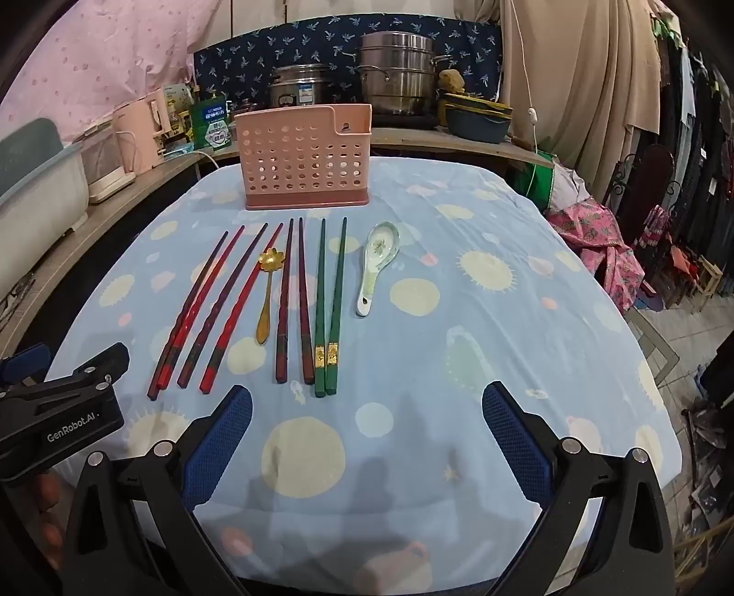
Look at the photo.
From the lens, pixel (145, 183) is about 46.7 cm away.
The image puts pixel (378, 398) at a depth of 18.3 cm.
Pixel (538, 334) sits 22.4 cm from the camera.
Pixel (445, 541) has a depth from the camera of 11.4 cm.
Of pixel (403, 249) and pixel (459, 545), the shallower in depth is pixel (459, 545).
Measured from the camera, pixel (419, 144) is 67.9 cm away.
A straight line from pixel (145, 183) to pixel (419, 144) would be 71.8 cm long.
